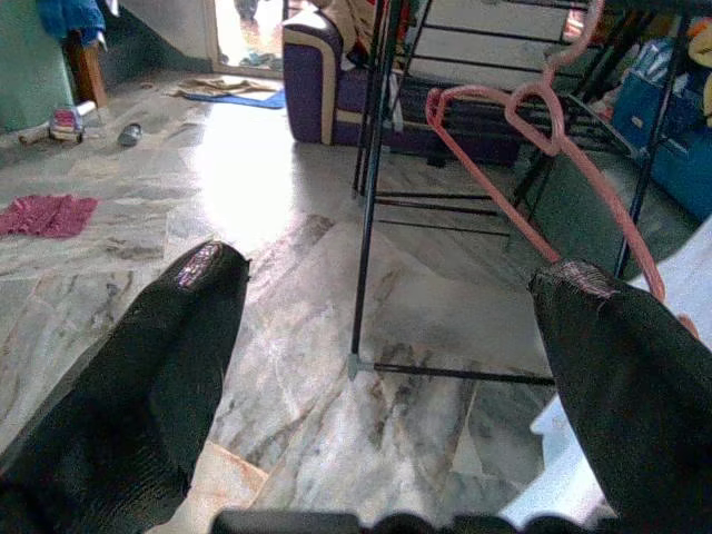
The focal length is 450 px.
> Could you estimate how far the surface at (518, 429) is from the camera in centimetres? Answer in a sentence.
The camera is 95.3 centimetres from the surface at (518, 429).
> How far away from the viewer does the surface at (306, 406) sit in centimetres? Answer in a sentence.
Its depth is about 94.5 centimetres.
> Which of the surface at (91, 227) and the surface at (517, 494) is the camera farther from? Answer in a sentence.
It would be the surface at (91, 227).
